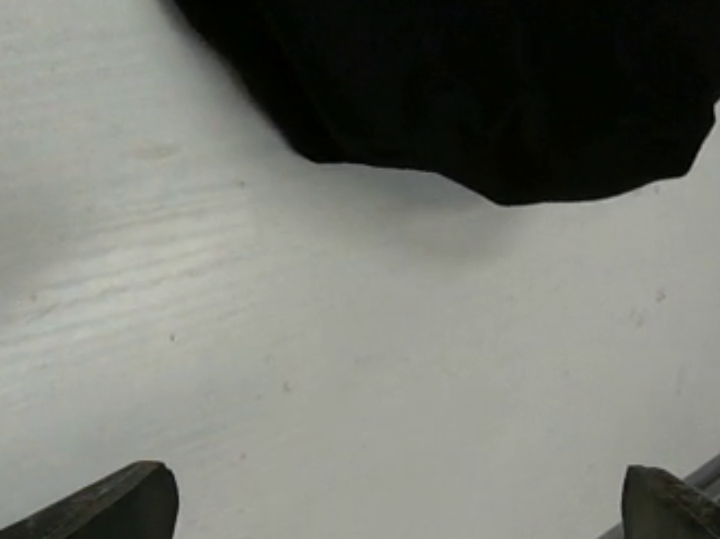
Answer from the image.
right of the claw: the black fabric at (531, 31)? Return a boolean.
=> True
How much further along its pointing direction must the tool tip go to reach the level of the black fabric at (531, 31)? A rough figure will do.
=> About 15 cm
